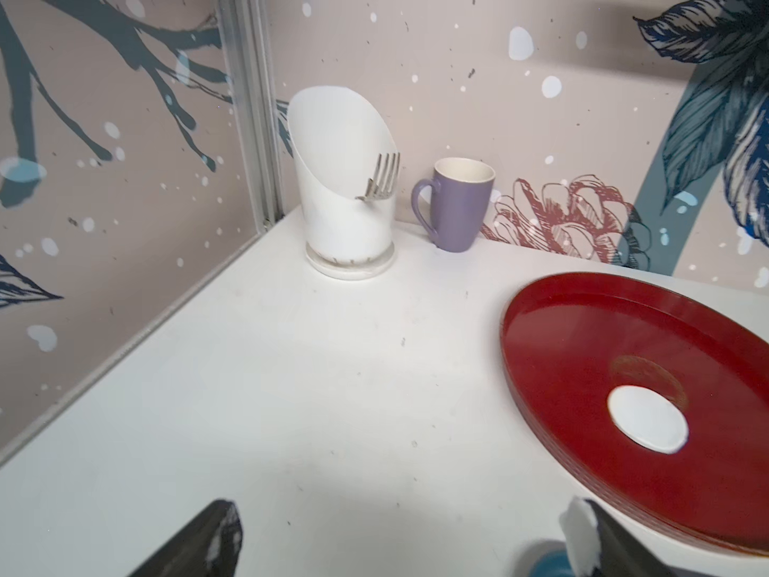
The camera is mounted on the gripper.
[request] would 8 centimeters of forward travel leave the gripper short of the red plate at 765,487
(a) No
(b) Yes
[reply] (b) Yes
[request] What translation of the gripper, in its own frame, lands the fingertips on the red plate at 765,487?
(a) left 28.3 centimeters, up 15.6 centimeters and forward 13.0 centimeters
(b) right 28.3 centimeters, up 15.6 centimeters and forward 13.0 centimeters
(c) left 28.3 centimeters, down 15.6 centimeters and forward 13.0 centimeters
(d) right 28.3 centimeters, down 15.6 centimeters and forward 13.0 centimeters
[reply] (d) right 28.3 centimeters, down 15.6 centimeters and forward 13.0 centimeters
